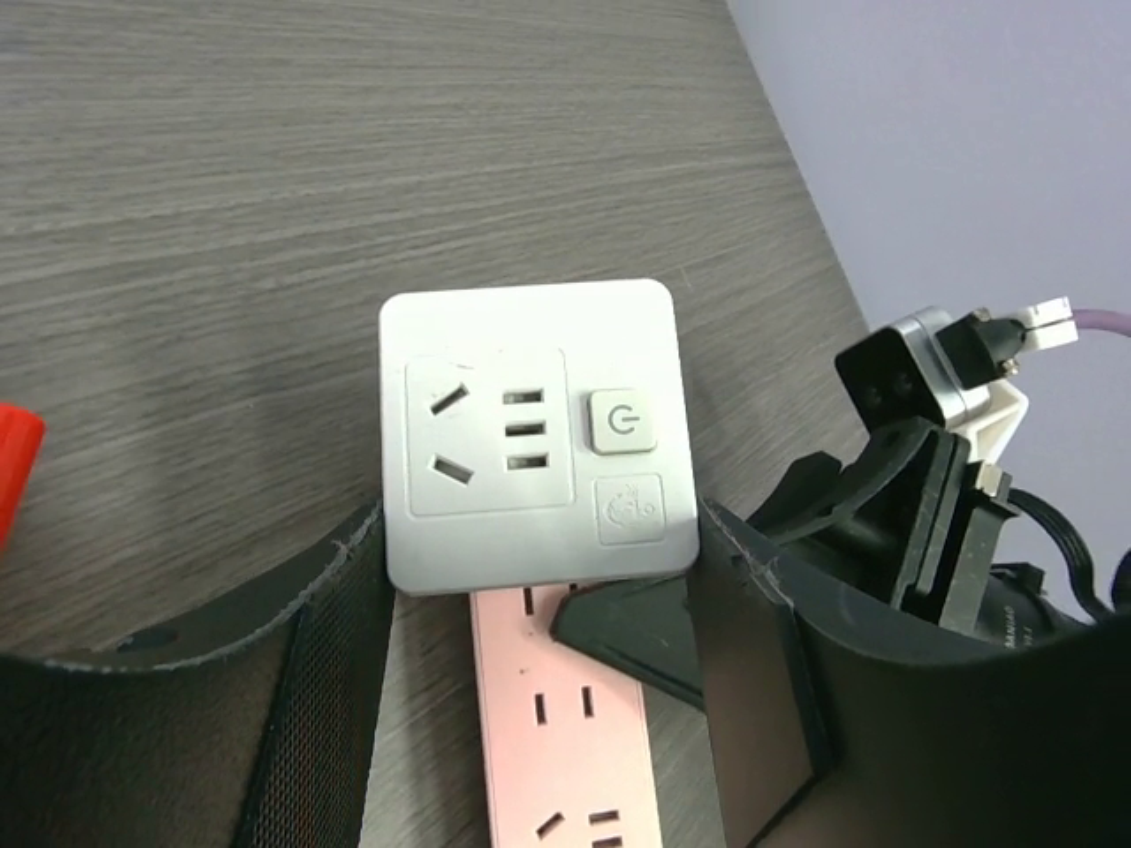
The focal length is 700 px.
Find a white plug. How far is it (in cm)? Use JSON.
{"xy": [536, 449], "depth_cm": 13.2}
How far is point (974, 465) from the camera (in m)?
0.193
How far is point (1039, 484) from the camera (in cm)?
46.3
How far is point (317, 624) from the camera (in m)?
0.091
